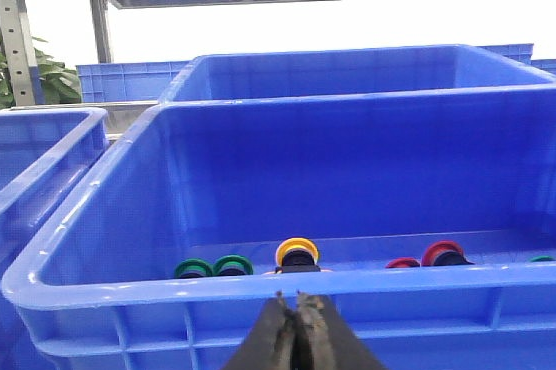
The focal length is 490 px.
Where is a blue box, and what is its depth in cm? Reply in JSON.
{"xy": [294, 74], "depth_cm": 75.0}
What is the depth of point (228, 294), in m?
0.200
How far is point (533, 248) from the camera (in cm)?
51.7
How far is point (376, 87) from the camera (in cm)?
75.5
